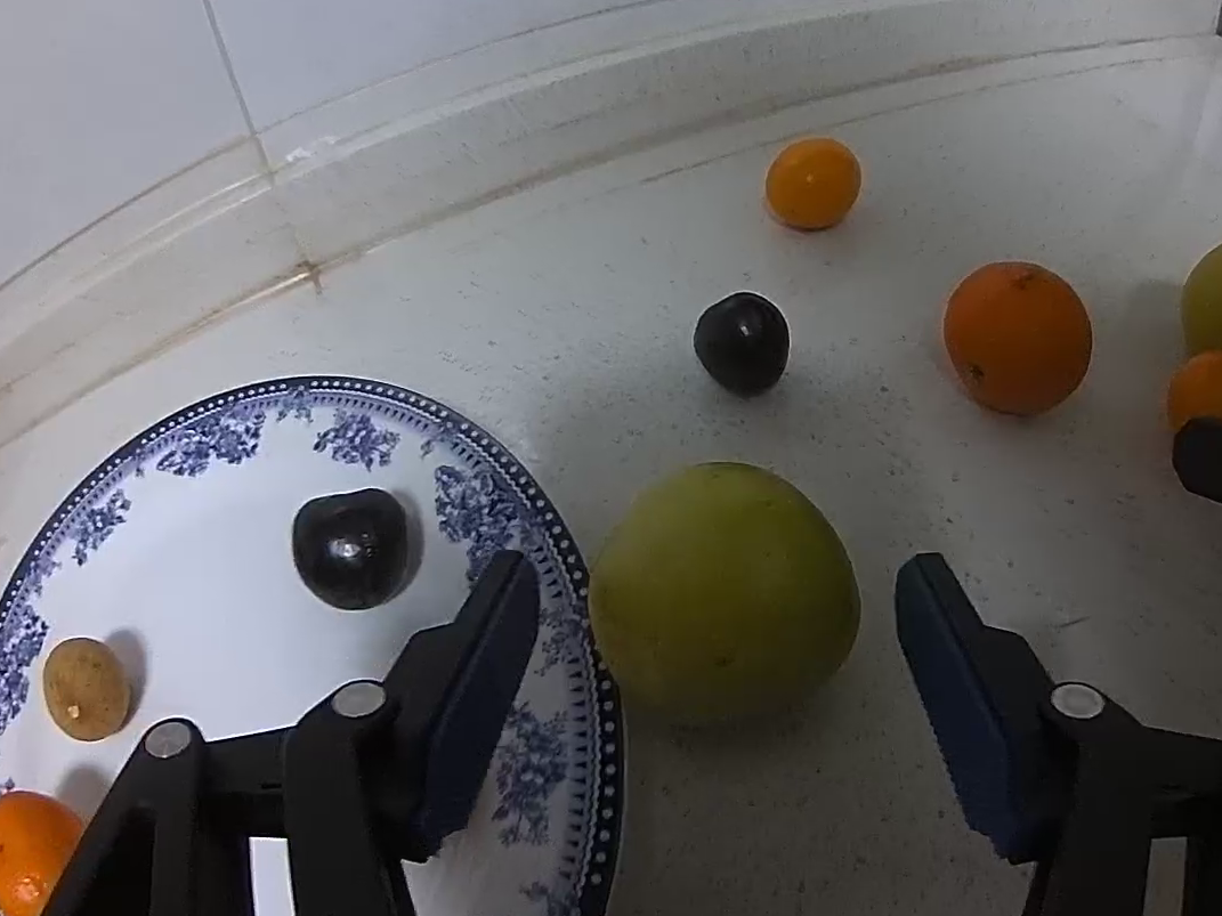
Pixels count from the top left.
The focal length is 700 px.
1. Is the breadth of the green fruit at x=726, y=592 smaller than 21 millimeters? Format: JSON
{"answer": false}
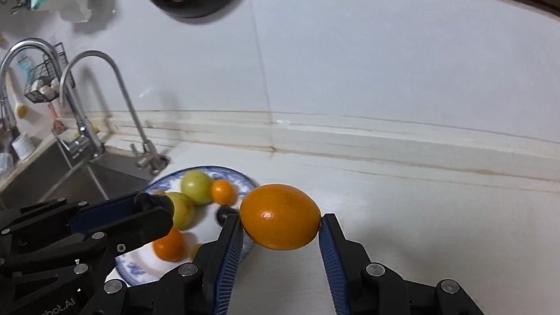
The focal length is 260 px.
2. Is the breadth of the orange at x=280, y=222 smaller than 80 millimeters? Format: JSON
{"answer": true}
